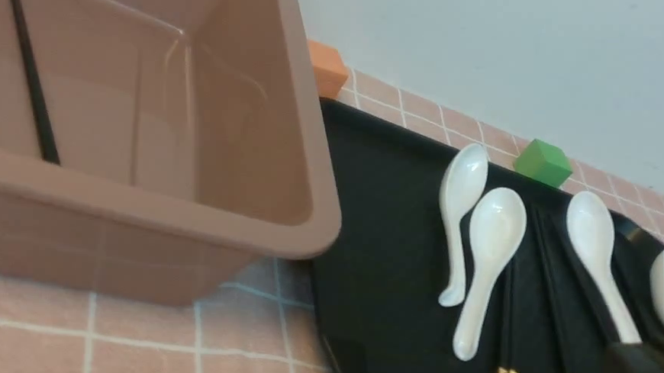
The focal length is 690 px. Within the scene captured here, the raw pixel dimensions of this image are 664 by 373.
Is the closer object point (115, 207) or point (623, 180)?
point (115, 207)

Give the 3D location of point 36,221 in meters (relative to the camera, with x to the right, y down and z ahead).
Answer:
(-0.108, 0.013, 0.261)

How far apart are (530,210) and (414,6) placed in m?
0.19

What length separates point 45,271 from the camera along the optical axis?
0.30m

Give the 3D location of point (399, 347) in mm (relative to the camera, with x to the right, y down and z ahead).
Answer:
(38, 92, 386)

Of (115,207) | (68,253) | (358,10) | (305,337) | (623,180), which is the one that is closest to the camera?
(115,207)

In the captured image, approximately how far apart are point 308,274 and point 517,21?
320 mm

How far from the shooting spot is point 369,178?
0.49m

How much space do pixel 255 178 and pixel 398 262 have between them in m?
0.13

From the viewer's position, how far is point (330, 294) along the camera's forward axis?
362 millimetres

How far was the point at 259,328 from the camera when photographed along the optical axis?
0.35m

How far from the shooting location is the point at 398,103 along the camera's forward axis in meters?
0.60

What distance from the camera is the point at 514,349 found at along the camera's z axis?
0.44 meters

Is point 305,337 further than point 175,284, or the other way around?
point 305,337

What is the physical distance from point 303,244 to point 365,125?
0.27 meters

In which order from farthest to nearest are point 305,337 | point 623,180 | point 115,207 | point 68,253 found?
1. point 623,180
2. point 305,337
3. point 68,253
4. point 115,207

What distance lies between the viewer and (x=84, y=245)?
10.94 inches

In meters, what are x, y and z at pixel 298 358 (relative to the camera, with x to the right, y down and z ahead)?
(-0.017, 0.088, 0.348)

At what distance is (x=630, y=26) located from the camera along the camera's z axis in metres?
0.60

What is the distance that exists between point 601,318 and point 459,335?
151mm

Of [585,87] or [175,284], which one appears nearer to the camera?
[175,284]

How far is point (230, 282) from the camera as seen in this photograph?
35.6 cm
